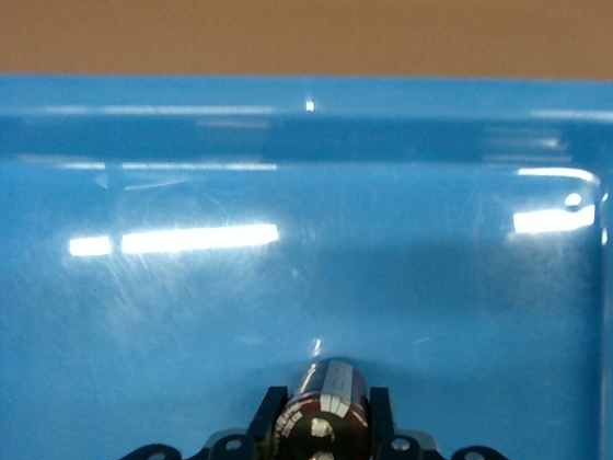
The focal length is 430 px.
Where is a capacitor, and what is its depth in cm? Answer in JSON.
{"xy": [322, 448], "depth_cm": 12.6}
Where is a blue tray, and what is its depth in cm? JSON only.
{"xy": [487, 241], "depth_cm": 17.9}
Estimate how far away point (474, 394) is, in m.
0.18
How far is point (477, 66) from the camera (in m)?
0.18
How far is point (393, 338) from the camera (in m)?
0.18
